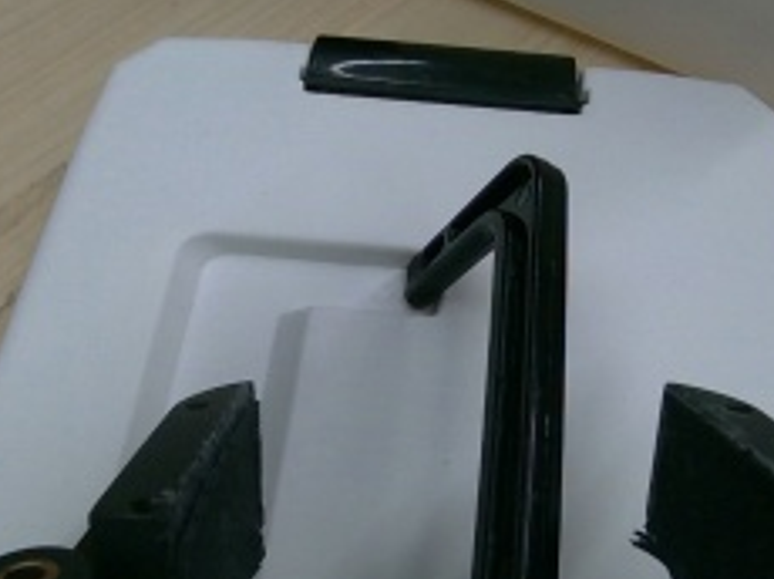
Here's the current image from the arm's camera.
Tell me the distance from the camera to the black latch.
a) 3 inches
b) 2 inches
c) 7 inches
d) 5 inches
=> c)
How long is the black latch from one end to the other in inches? Roughly is fine.
=> 3 inches
